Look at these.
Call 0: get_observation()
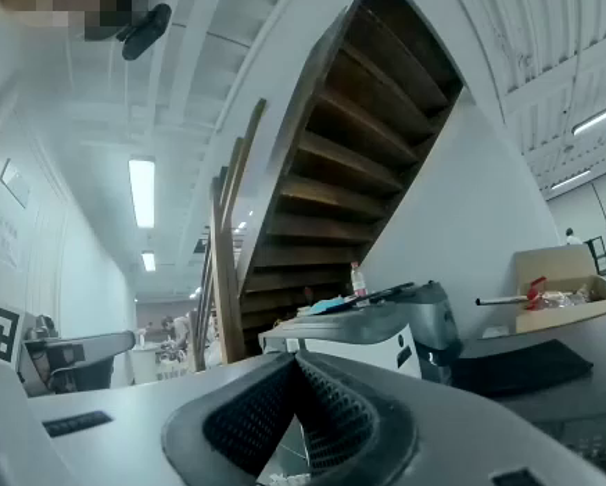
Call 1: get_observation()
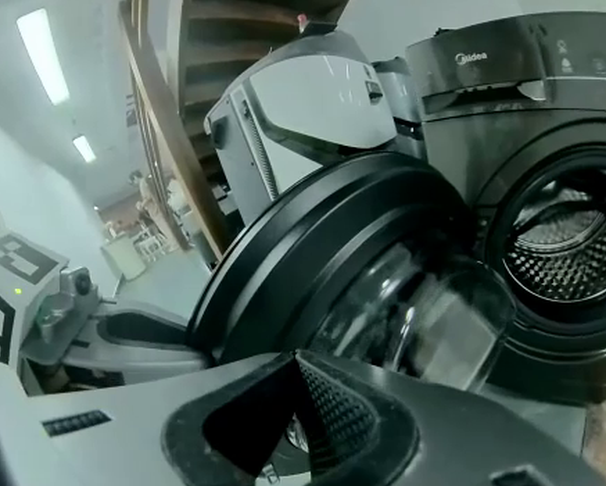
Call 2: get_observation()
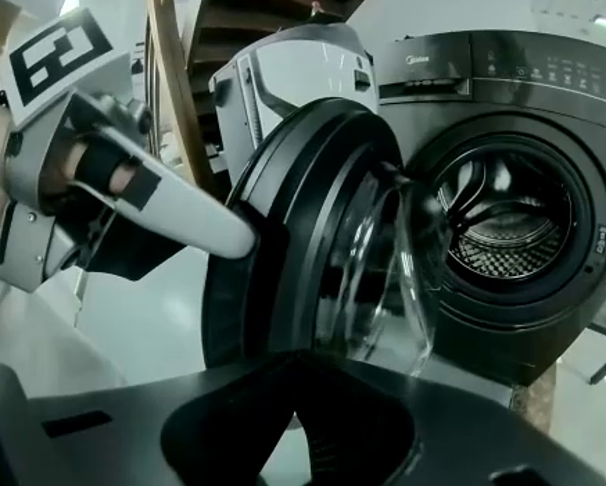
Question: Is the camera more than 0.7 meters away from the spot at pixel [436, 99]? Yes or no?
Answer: no

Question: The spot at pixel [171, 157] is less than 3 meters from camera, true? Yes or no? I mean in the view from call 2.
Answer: yes

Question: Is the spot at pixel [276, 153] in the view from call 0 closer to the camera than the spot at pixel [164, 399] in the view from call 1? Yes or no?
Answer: no

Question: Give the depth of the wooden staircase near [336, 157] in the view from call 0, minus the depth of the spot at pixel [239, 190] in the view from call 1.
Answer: 0.32 meters

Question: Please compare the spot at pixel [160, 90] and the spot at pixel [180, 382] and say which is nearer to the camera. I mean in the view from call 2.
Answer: the spot at pixel [180, 382]

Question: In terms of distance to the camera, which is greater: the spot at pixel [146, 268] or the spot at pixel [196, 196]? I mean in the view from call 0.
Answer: the spot at pixel [146, 268]

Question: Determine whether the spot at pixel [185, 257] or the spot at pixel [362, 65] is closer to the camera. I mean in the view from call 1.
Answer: the spot at pixel [362, 65]

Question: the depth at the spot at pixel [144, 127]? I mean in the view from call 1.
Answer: approximately 1.47 meters

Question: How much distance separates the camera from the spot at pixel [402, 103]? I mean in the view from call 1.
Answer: approximately 0.96 meters

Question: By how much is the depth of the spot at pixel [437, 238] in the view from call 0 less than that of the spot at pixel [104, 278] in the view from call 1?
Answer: 0.52 meters

